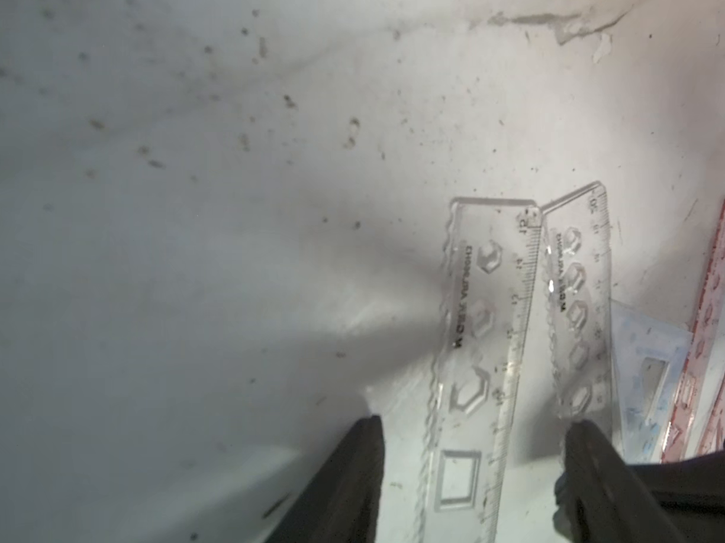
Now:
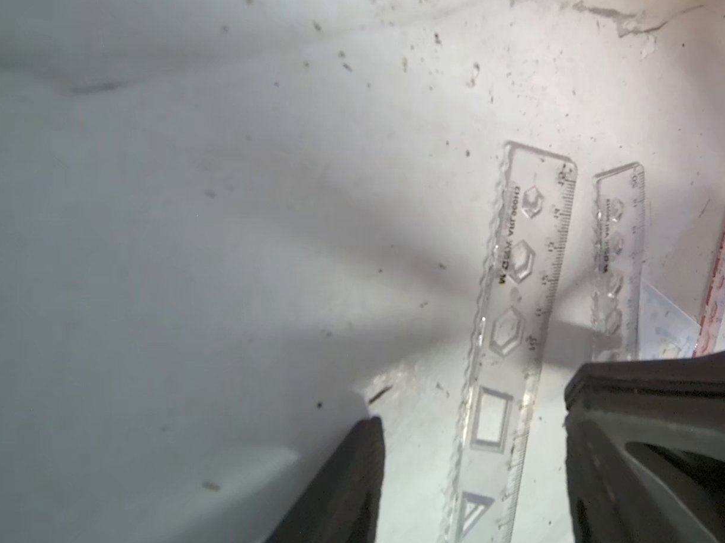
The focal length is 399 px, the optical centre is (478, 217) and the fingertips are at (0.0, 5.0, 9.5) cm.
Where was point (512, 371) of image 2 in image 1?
[479, 429]
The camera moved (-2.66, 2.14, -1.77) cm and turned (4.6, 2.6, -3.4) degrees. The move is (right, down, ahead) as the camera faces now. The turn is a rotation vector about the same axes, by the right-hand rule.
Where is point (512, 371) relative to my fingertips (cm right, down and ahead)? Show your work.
Same point in image 1: (479, 429)
Lens distortion: small
Corrected for the turn = (479, 429) rotated by (-4.6, -2.6, 3.4) degrees = (446, 472)
Shift in y = 472 − 371 = 101 px
Pixels from centre = 472 − 217 = 255 px
Depth = (focal length × move down − pixels from centre × move ahead) ÷ shift = (399 × 2.14 − 255 × (-1.77)) ÷ 101 = (853.86 − (-451.35)) ÷ 101 = 1305.21 ÷ 101 = 12.9 cm
Right of the camera ≈ 1.1 cm
Down from the camera ≈ 4.7 cm
Offset = (right, down, depth) − fingertips = (1.1, 4.7, 12.9) − (0.0, 5.0, 9.5) = (1.1, -0.3, 3.4) cm
Between the fingers? no
